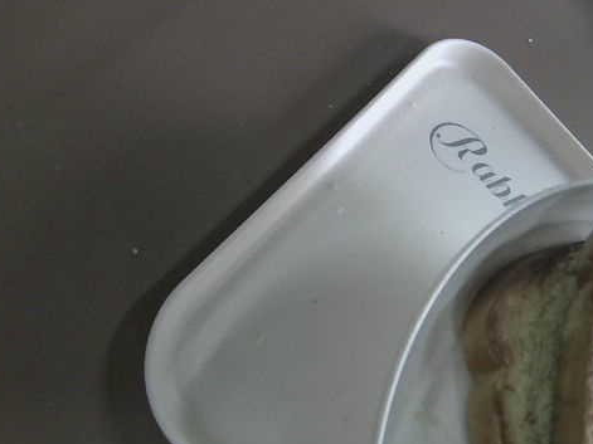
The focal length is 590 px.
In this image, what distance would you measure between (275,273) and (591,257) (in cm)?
10.9

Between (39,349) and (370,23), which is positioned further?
(370,23)

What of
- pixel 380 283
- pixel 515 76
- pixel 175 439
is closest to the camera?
pixel 175 439

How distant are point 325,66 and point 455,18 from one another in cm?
8.6

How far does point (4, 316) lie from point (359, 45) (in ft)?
0.584

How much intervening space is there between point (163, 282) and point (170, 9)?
109 millimetres

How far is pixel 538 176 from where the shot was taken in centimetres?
27.8

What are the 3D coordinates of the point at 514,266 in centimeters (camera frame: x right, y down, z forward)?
(7.5, 1.5, 20.0)

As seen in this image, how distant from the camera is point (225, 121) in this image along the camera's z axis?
0.744 ft

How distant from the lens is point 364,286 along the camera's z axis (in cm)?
22.7

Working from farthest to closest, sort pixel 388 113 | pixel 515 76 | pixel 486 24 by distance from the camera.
pixel 486 24, pixel 515 76, pixel 388 113

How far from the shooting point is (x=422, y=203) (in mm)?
248

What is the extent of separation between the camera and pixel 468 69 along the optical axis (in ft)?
0.910

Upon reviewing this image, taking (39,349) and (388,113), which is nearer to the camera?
(39,349)

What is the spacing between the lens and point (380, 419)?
185mm

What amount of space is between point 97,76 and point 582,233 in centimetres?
18.6

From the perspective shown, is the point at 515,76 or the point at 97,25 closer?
the point at 97,25

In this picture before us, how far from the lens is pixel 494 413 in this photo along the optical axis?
0.184 meters

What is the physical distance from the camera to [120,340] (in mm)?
191

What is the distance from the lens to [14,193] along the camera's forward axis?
192mm

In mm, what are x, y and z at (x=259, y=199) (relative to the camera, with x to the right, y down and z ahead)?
(-14, -9, 222)

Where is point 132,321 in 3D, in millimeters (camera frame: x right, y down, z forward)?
(-53, 32, 194)

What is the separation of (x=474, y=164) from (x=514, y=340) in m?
0.103
